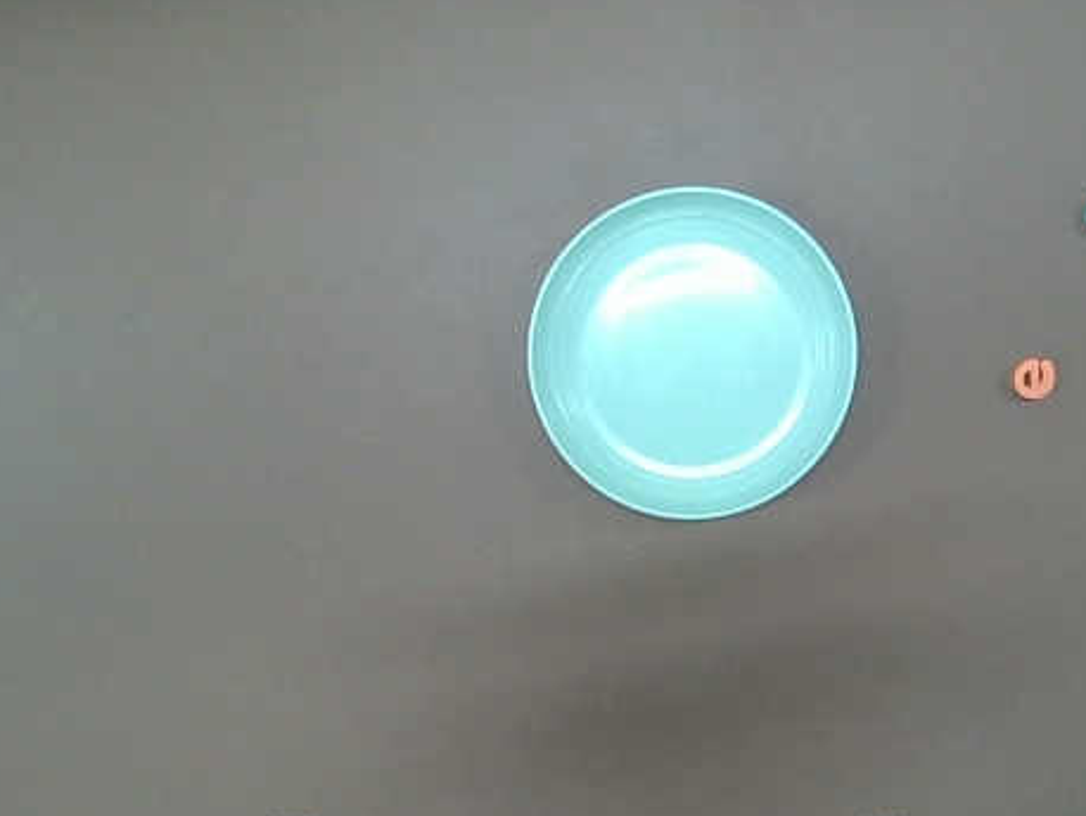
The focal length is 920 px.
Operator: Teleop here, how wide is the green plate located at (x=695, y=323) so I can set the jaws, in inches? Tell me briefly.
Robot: The real-world width of the green plate located at (x=695, y=323) is close to 7.7 in.
